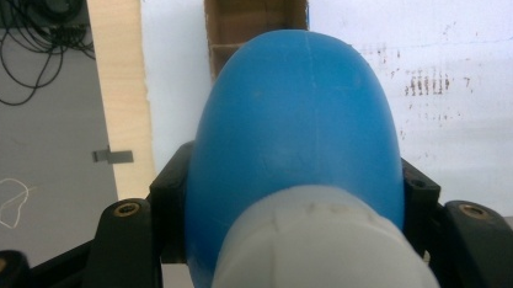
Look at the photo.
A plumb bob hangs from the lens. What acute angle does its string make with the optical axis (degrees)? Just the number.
11
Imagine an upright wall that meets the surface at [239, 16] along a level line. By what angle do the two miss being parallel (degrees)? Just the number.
88
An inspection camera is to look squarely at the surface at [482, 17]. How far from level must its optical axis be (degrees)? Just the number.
90
